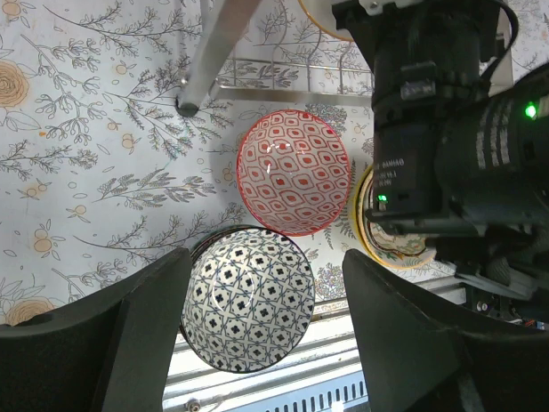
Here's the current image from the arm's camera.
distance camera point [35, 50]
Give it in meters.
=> ~0.297 meters.
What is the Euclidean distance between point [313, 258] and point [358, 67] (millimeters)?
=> ~236 millimeters.
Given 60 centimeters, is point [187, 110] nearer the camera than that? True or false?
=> True.
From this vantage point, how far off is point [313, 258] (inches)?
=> ~15.3 inches.
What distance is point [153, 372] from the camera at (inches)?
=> ~4.0 inches.
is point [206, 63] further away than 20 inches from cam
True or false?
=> False.
